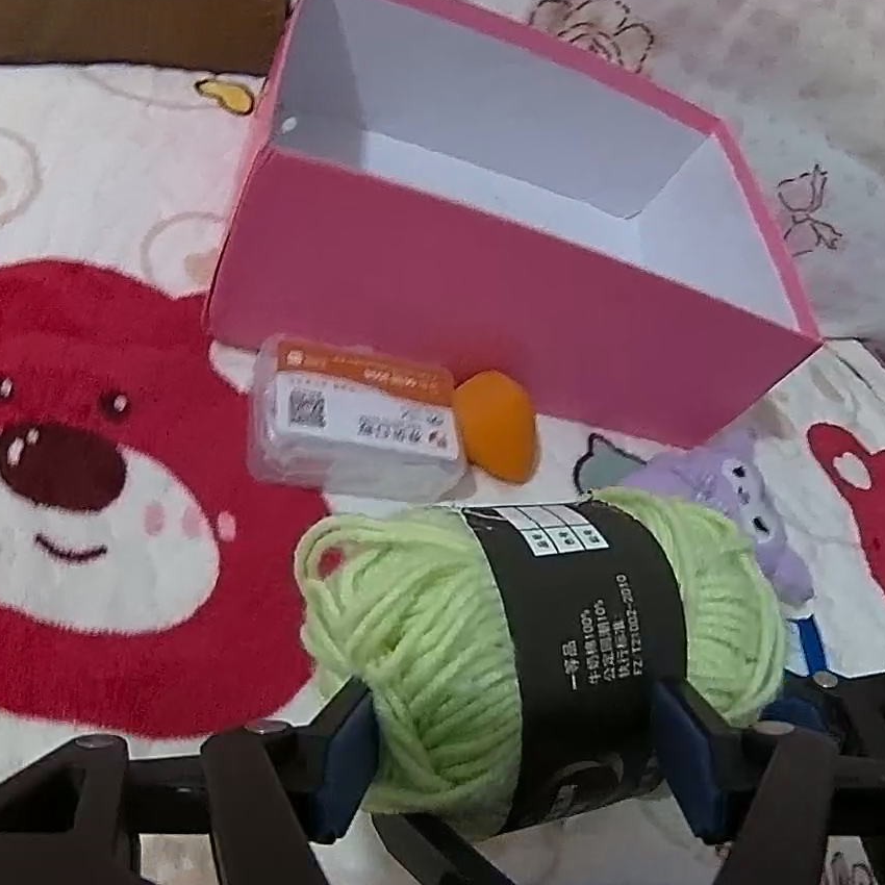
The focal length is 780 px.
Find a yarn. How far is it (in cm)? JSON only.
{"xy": [537, 646], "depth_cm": 14.1}
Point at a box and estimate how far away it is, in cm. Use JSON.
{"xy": [507, 284], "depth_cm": 31.2}
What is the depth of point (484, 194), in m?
0.467
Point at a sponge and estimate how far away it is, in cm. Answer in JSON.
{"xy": [498, 416], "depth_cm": 34.3}
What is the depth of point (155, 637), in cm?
24.5
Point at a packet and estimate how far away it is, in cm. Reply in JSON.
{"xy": [352, 416], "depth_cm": 30.4}
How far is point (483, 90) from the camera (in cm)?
42.5
